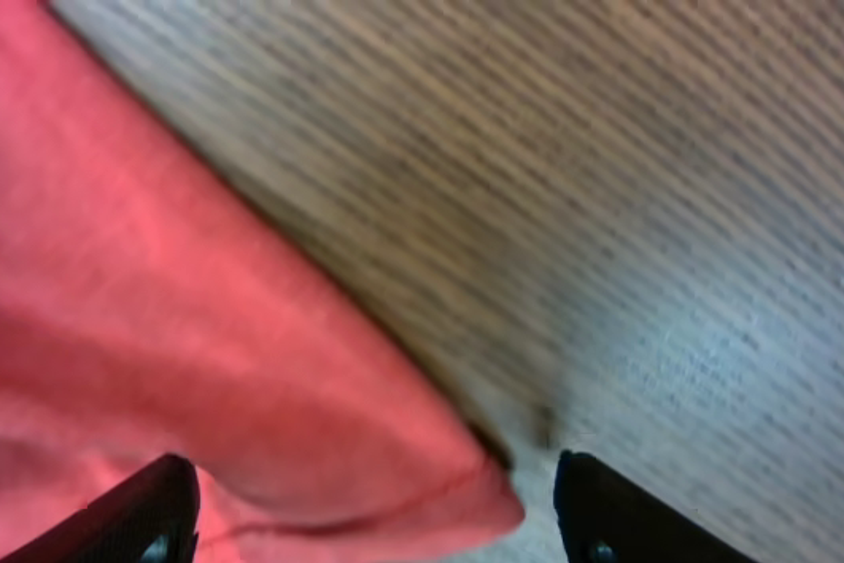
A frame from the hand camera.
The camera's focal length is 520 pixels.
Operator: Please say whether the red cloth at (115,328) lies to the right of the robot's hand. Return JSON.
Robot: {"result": false}
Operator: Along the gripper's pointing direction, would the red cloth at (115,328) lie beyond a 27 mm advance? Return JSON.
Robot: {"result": false}
